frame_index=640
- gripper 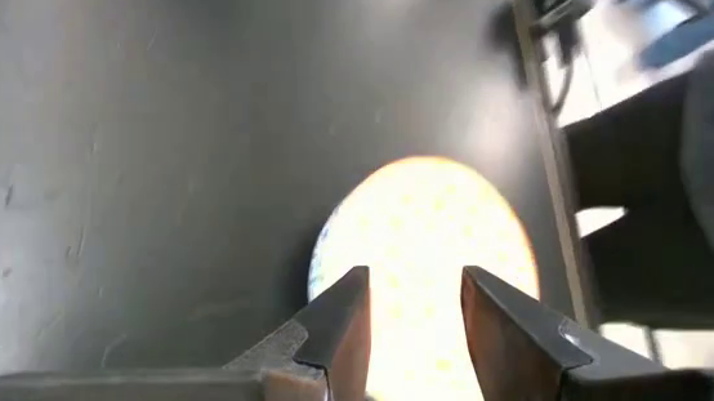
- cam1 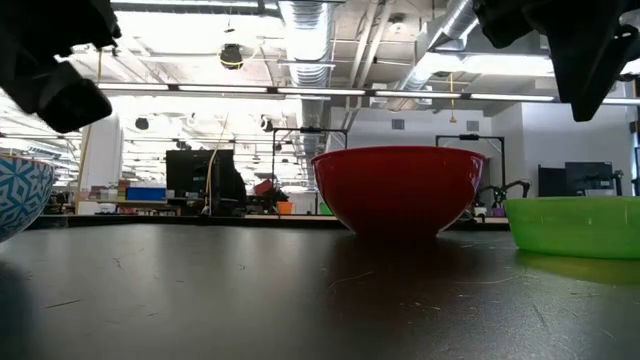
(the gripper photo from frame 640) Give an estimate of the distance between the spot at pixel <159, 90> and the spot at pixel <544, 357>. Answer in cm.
20.1
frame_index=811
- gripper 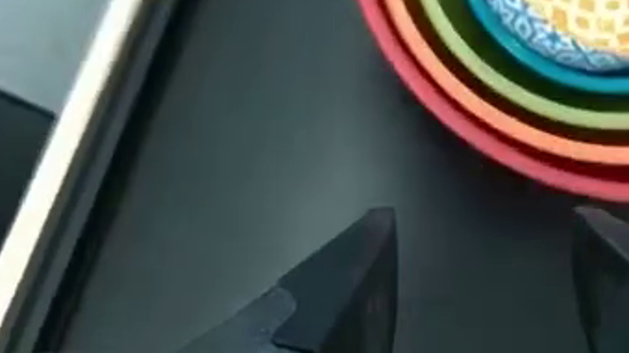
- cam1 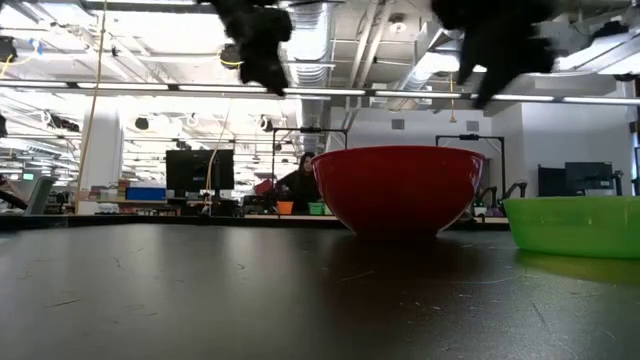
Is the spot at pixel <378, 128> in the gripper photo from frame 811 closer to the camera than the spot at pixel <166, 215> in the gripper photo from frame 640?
No.
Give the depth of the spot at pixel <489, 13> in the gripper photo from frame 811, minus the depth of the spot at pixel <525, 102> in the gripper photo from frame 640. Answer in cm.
-9.5
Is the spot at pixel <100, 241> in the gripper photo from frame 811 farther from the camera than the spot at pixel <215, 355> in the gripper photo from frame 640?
Yes.
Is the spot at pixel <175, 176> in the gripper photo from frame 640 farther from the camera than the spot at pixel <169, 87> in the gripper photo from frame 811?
No.
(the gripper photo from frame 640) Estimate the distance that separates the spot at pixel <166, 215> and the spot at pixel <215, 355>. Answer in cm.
6.6
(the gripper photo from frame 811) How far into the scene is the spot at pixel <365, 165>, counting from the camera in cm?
32.2
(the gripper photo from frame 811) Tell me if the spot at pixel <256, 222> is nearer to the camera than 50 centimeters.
Yes.
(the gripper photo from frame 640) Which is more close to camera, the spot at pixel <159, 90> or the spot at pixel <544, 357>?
spot at pixel <544, 357>
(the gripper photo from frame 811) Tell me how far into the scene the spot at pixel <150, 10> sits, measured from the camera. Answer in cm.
33.5
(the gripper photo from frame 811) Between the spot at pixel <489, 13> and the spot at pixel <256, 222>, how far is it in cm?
16.0
